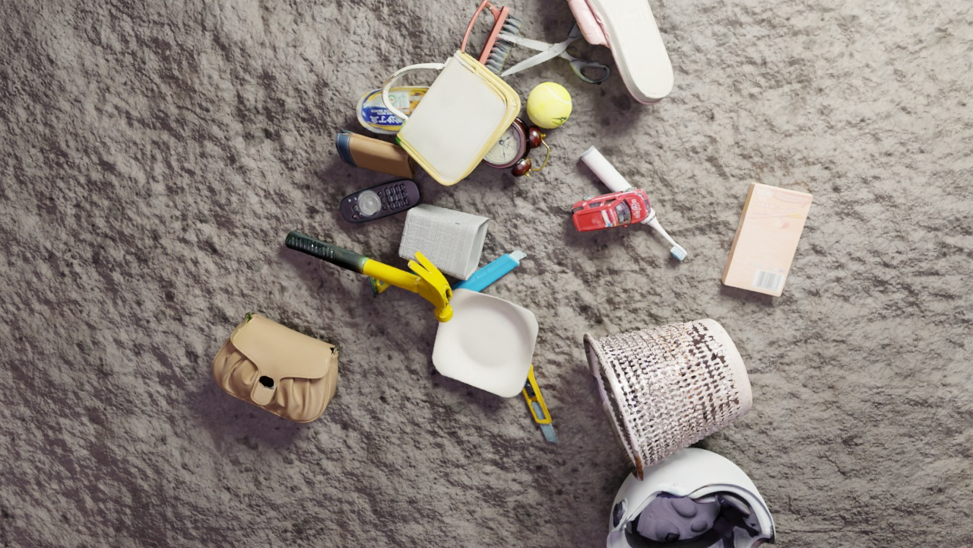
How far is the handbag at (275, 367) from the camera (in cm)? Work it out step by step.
Edge pixels: (221, 347), (334, 393)
True span across the view ≈ 20.7 cm
Span in the image = √((334 - 221)² + (393 - 347)²) = 122 px
Focal length ≈ 700 px
Depth = focal length · true span / span in the image = 700 · 20.7 / 122 = 118.8 cm
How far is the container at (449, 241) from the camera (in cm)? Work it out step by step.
Edge pixels: (402, 232), (482, 250)
True span across the view ≈ 12.6 cm
Span in the image = √((482 - 402)² + (250 - 232)²) = 82 px
Depth = focal length · true span / span in the image = 700 · 12.6 / 82 = 107.6 cm
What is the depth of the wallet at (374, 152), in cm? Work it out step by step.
Edge pixels: (335, 145), (413, 165)
True span across the view ≈ 12.3 cm
Span in the image = √((413 - 335)² + (165 - 145)²) = 81 px
Depth = focal length · true span / span in the image = 700 · 12.3 / 81 = 106.3 cm
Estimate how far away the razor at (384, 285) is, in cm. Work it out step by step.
Edge pixels: (369, 281), (443, 276)
True span across the view ≈ 12.1 cm
Span in the image = √((443 - 369)² + (281 - 276)²) = 74 px
Depth = focal length · true span / span in the image = 700 · 12.1 / 74 = 114.5 cm
